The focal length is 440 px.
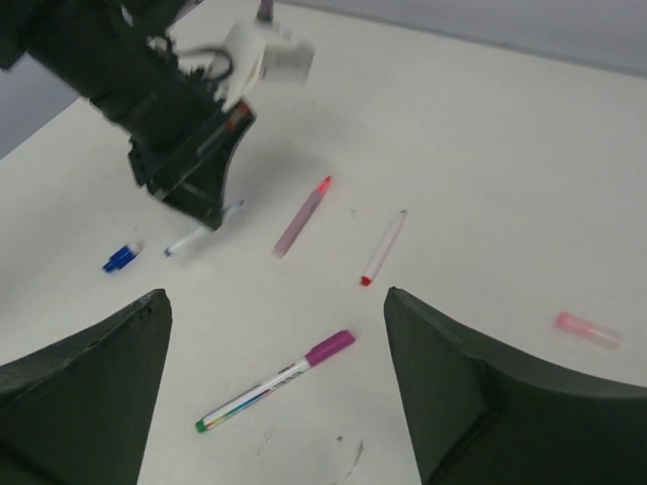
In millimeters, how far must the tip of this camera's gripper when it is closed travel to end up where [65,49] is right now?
199

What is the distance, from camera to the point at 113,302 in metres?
0.409

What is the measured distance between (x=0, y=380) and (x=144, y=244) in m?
0.404

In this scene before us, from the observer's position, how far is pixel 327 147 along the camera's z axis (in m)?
0.489

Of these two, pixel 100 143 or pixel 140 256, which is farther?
pixel 100 143

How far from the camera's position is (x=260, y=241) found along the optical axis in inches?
16.76

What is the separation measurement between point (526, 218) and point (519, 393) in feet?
1.199

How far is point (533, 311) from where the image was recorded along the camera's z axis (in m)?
0.352

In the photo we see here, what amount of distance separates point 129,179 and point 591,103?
1.680 ft

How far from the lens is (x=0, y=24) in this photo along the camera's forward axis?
0.207m

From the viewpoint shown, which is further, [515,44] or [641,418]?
[515,44]

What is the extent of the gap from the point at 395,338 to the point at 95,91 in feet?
0.770

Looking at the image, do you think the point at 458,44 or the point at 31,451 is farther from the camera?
the point at 458,44

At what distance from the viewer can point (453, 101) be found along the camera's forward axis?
1.646 ft

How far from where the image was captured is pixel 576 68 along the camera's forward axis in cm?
50.3

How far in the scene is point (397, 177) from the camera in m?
0.449

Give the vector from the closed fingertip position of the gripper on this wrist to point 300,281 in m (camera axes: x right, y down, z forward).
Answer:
(-0.006, 0.016, 0.246)

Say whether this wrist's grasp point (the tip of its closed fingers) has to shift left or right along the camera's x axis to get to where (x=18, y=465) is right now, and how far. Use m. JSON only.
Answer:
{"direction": "left", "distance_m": 0.029}

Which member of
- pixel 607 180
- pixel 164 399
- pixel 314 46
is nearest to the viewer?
pixel 164 399

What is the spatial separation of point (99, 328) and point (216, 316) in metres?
0.292

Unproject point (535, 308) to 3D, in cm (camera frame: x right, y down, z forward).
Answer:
(16.3, 5.2, 35.3)

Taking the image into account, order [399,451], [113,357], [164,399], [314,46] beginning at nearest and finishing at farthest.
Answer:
[113,357] → [399,451] → [164,399] → [314,46]

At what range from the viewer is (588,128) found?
45.0cm

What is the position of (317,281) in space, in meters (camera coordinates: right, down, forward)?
(-0.006, 0.035, 0.392)

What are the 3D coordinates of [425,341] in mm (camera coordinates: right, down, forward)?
(25, 24, 111)

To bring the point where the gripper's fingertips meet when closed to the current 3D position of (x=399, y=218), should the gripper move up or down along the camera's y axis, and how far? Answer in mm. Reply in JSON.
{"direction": "up", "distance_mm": 41}

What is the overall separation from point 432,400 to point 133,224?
1.413 feet
